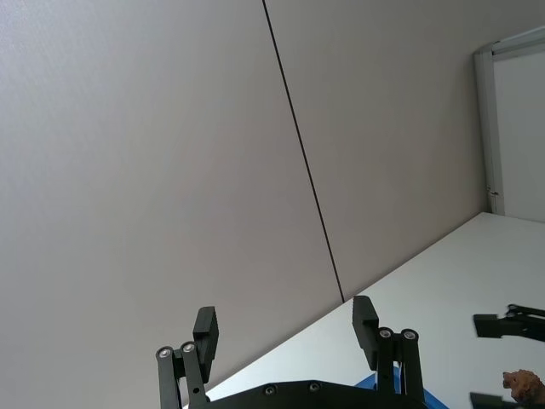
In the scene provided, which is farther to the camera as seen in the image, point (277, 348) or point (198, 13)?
point (277, 348)

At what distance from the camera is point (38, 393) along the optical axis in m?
0.41

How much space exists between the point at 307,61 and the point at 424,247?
1.491 ft

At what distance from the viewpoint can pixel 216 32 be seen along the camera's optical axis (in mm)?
453

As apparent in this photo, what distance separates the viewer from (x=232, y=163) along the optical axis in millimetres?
488

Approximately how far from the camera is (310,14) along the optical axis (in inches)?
20.23

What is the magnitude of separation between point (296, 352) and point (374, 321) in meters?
0.41

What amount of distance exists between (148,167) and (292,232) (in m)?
0.24

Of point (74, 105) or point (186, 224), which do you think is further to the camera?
point (186, 224)

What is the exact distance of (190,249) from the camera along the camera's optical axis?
0.47m

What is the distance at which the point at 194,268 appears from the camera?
0.48 metres

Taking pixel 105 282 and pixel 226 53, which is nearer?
pixel 105 282

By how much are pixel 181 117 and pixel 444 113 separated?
530 millimetres

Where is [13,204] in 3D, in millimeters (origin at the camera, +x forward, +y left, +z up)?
(371, 291, -5)

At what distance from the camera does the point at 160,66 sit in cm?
42.6

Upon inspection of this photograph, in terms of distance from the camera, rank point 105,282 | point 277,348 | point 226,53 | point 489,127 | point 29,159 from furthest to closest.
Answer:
1. point 489,127
2. point 277,348
3. point 226,53
4. point 105,282
5. point 29,159

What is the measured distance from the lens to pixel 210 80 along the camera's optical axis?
1.501 feet

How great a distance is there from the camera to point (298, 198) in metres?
0.55

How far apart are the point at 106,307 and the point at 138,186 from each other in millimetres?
162

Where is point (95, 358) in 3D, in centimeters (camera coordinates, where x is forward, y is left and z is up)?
(43.1, 23.1, -20.6)

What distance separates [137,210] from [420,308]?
46.3cm

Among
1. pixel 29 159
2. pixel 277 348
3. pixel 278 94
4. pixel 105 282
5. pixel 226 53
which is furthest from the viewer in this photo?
pixel 277 348

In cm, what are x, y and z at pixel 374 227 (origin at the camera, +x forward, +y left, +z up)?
(63.4, -18.9, -5.2)
